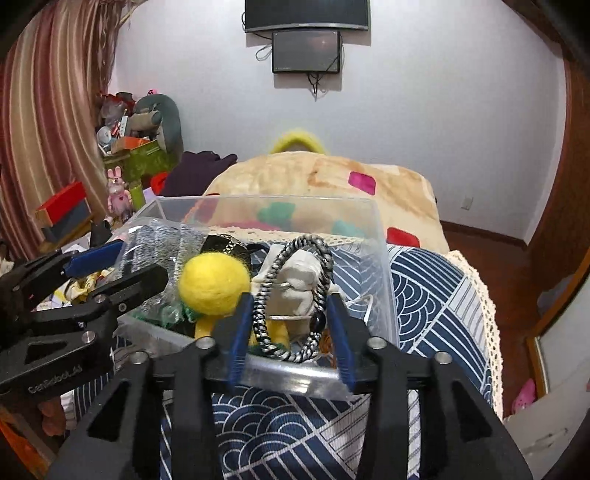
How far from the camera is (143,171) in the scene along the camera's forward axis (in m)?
1.26

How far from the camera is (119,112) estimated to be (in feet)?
3.94

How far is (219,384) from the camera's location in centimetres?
6.3

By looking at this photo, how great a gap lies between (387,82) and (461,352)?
1.43 metres

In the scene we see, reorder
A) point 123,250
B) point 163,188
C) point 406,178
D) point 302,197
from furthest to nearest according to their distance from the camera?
point 163,188 → point 406,178 → point 302,197 → point 123,250

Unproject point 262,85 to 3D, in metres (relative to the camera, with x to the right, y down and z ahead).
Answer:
(-0.162, -1.006, 1.181)

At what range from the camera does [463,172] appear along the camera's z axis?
117.3 centimetres

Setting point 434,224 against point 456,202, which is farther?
point 456,202

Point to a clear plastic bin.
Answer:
(384, 259)

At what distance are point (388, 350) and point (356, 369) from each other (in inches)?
0.57

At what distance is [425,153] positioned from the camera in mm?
1197

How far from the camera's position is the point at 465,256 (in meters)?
1.25

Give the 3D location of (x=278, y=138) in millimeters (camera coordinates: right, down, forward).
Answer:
(-65, -705, 1391)

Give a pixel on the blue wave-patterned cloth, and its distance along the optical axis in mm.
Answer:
(435, 292), 171 mm

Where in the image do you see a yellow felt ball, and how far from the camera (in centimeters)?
(212, 283), 13.0 centimeters

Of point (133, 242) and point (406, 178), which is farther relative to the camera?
point (406, 178)

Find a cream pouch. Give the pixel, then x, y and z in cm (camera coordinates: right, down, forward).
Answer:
[295, 292], at (0.4, 2.9, 14.0)

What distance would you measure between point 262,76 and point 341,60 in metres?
0.50

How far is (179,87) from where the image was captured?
4.069 feet

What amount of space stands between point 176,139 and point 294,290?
171.8 centimetres

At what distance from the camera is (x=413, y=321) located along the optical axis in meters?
0.16
